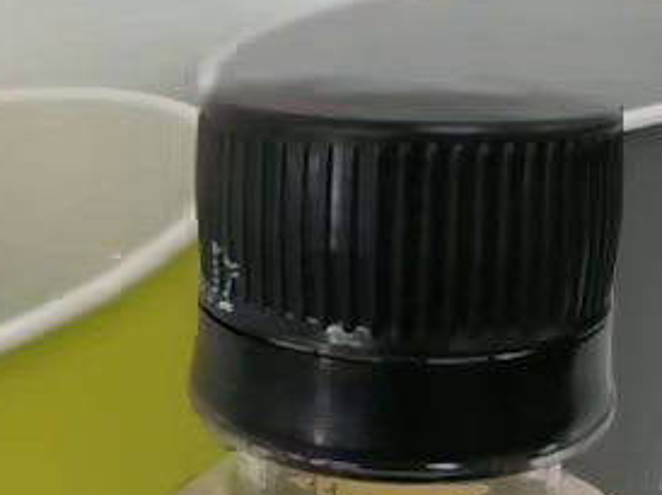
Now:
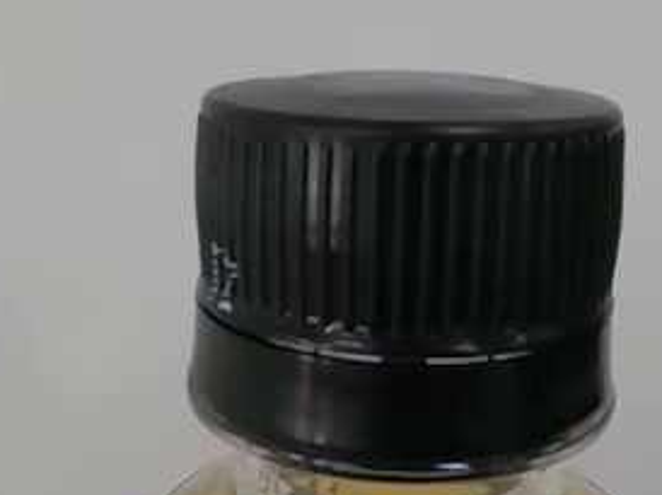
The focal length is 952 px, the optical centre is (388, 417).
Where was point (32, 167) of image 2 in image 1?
out of view
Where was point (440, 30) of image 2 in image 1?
out of view
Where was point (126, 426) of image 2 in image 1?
out of view
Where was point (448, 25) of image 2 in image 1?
out of view
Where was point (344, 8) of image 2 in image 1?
out of view
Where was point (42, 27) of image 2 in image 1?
out of view
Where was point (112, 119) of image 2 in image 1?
out of view
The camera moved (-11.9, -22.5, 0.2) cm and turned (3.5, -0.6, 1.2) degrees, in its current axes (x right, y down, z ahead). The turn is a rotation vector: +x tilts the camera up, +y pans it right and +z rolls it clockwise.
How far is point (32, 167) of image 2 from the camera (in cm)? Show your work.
Same point in image 1: out of view, so can't triangulate
Depth ≈ 24.7 cm
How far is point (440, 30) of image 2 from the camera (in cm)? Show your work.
Same point in image 1: out of view, so can't triangulate
Depth ≈ 29.3 cm
